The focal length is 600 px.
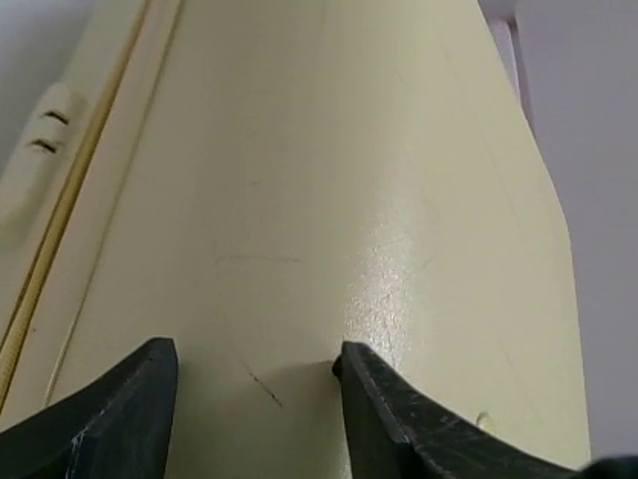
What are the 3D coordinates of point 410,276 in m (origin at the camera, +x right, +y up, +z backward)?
(0.029, -0.012, -0.190)

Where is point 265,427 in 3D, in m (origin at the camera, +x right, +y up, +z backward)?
(-0.013, -0.045, -0.139)

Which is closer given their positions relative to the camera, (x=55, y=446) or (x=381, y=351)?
(x=55, y=446)

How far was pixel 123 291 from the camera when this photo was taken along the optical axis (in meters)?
0.162

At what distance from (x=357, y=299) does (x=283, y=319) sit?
2.4cm

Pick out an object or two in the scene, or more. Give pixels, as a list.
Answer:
- pale moulded side handle (29, 173)

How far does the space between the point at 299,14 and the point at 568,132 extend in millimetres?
718

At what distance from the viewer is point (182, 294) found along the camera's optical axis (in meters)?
0.155

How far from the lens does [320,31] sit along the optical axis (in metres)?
0.201

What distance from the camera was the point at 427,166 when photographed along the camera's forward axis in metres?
0.218

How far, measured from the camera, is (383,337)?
169 millimetres

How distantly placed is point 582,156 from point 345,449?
0.776m

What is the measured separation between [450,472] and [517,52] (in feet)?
2.930

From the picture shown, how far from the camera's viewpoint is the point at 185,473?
134 mm

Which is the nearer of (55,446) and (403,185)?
(55,446)

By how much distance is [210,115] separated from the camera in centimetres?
18.6

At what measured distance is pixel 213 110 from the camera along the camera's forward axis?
0.187 meters

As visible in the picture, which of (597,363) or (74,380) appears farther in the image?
(597,363)
